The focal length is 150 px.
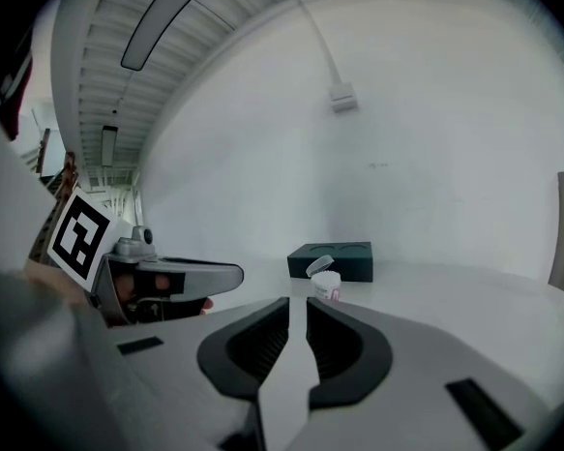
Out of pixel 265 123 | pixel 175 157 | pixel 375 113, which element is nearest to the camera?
pixel 375 113

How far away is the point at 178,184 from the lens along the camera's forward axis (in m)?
1.03

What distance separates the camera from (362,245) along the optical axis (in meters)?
0.40

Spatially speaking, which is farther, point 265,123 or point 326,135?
point 265,123

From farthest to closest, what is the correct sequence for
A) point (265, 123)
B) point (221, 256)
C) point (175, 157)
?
point (175, 157) > point (221, 256) > point (265, 123)

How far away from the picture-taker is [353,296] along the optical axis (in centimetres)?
28.7

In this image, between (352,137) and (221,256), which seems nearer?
(352,137)

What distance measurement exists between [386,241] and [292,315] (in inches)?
14.15

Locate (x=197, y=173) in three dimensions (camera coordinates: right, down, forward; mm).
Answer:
(-549, -331, 858)

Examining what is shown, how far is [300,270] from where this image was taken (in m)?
0.42

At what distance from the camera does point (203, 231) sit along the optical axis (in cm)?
90.2

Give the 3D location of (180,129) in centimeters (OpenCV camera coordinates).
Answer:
(-85.7, -78.7, 96.1)

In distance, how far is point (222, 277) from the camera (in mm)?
126

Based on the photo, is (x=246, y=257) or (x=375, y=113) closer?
(x=375, y=113)

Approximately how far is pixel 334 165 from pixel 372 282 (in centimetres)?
37.7

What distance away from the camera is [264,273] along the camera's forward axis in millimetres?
506

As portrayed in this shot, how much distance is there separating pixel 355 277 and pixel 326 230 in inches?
7.94

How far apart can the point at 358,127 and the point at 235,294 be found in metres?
0.64

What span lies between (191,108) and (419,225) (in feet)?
5.04

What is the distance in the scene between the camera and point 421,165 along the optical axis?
0.31m

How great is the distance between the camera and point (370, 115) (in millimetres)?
357

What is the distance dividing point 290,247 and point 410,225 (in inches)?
17.06

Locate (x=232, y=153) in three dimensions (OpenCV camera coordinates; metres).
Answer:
(-0.251, -0.358, 0.674)
